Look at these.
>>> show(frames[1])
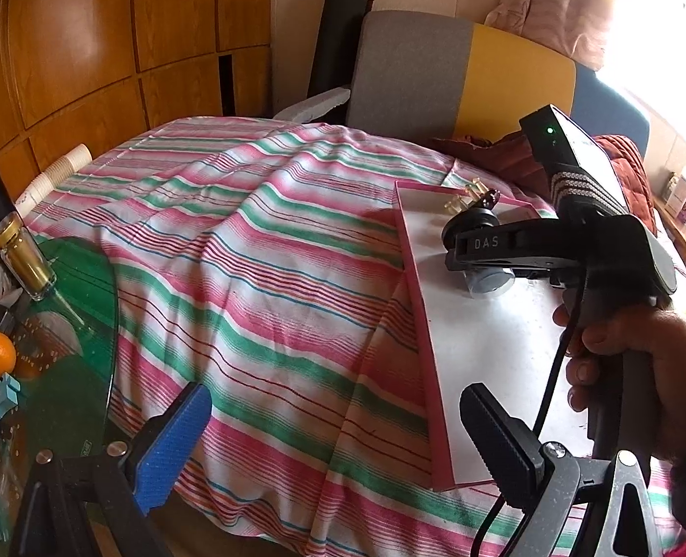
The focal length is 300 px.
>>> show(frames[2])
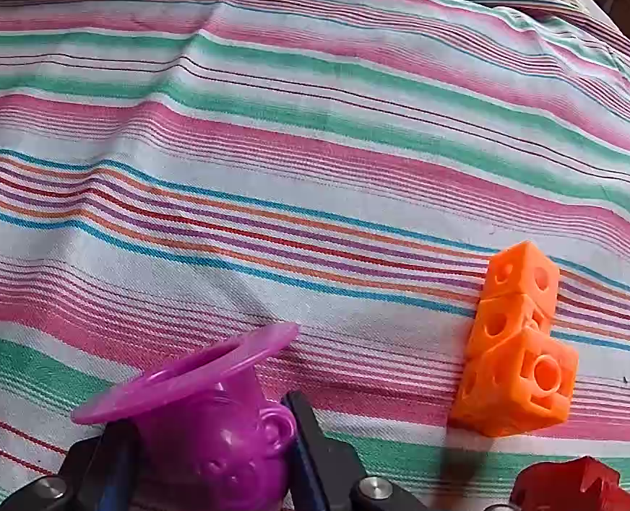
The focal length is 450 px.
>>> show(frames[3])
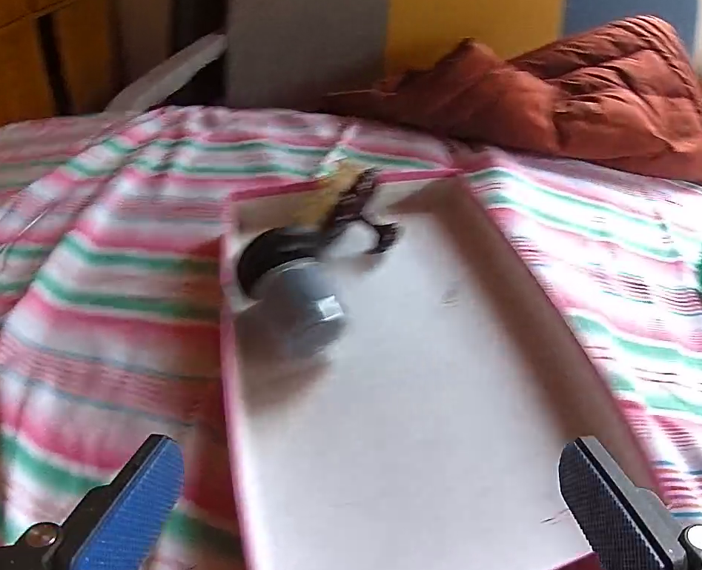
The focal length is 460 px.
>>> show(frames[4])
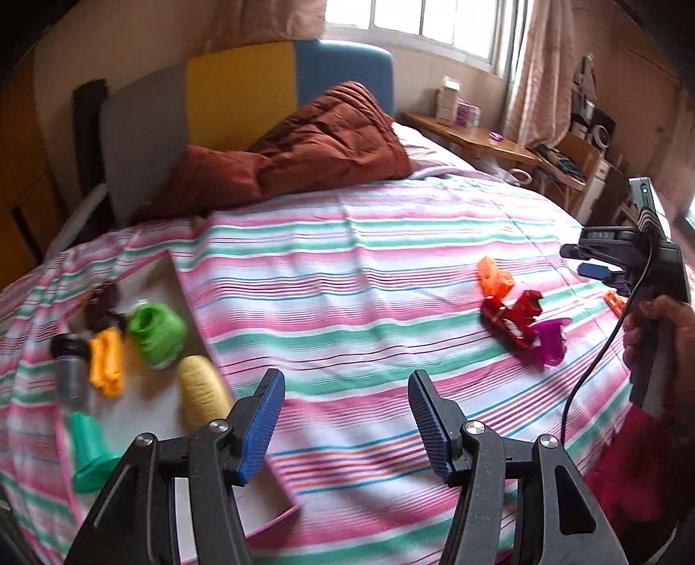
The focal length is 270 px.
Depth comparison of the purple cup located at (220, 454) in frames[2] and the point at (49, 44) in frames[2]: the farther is the point at (49, 44) in frames[2].
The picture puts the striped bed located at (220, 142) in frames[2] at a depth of 6.9 inches.
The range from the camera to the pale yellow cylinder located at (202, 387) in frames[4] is 6.3 inches.
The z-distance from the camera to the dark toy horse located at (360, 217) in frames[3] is 12.6 inches.
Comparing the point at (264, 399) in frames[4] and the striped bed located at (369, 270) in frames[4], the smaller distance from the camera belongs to the point at (264, 399) in frames[4].
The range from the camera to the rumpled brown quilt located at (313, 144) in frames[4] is 15.8 inches.
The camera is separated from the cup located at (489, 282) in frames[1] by 9.3 inches.
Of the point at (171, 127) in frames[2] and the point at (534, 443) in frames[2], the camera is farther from the point at (171, 127) in frames[2].
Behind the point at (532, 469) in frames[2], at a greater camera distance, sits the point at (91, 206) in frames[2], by 1.1 inches.
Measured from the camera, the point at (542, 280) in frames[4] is 12.7 inches away.
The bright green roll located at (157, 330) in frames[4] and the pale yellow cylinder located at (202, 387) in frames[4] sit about 2.8 inches from each other.
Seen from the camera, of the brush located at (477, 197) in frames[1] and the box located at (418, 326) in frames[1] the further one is the brush.
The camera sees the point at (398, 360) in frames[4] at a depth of 8.9 inches.
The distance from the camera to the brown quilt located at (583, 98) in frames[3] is 18.8 inches.
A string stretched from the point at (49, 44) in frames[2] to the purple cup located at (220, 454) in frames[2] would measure 9.6 inches.
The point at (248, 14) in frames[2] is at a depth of 9.4 inches.
